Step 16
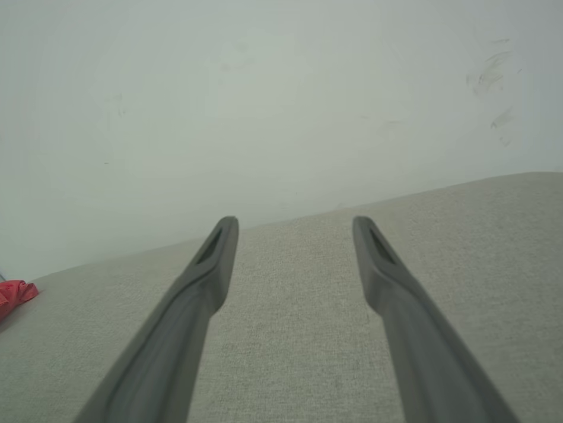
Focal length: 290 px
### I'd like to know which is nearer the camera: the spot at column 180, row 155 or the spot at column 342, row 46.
The spot at column 342, row 46.

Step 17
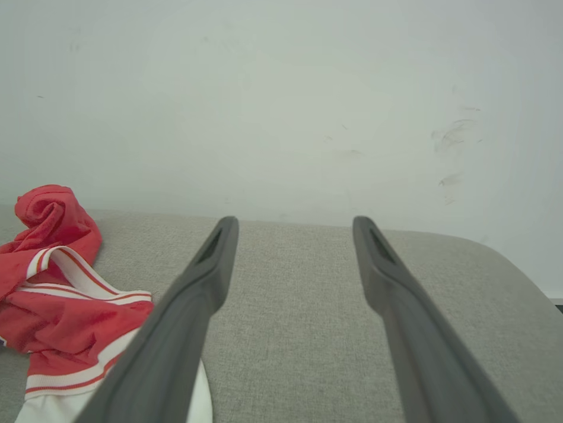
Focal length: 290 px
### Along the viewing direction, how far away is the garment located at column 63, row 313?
About 8.6 inches.

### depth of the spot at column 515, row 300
About 12.7 inches.

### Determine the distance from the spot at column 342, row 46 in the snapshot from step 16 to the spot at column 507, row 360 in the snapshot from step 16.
About 21.2 inches.

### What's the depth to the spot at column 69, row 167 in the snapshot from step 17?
About 26.4 inches.

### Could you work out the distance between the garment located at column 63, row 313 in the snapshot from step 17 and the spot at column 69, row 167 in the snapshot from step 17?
About 22.9 inches.

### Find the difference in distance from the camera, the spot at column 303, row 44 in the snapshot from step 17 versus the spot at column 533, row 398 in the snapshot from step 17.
About 11.5 inches.

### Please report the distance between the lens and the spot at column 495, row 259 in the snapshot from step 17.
About 15.8 inches.

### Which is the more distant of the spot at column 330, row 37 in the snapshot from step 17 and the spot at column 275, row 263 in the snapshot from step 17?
The spot at column 330, row 37 in the snapshot from step 17.

